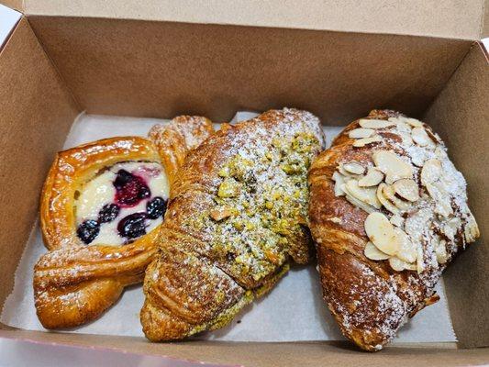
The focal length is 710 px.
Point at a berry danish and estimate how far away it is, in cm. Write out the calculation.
Pixel: (105, 217)
Edge pixels: (43, 324), (179, 116)
Size in pixels = sqrt((179 - 43)^2 + (324 - 116)^2) = 249 px
Real size ≈ 16.0 cm
Depth = focal length * real size / size in pixels = 710 * 16.0 / 249 = 45.6 cm
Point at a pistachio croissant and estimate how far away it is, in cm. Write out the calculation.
Pixel: (232, 224)
Edge pixels: (162, 339), (298, 112)
Size in pixels = sqrt((298 - 162)^2 + (339 - 112)^2) = 265 px
Real size ≈ 15.4 cm
Depth = focal length * real size / size in pixels = 710 * 15.4 / 265 = 41.3 cm
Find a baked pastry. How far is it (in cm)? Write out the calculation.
Pixel: (384, 222)
Edge pixels: (372, 349), (397, 114)
Size in pixels = sqrt((397 - 372)^2 + (349 - 114)^2) = 236 px
Real size ≈ 13.2 cm
Depth = focal length * real size / size in pixels = 710 * 13.2 / 236 = 39.7 cm
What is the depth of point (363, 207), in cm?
39.1
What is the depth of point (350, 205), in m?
0.39
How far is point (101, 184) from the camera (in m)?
0.47
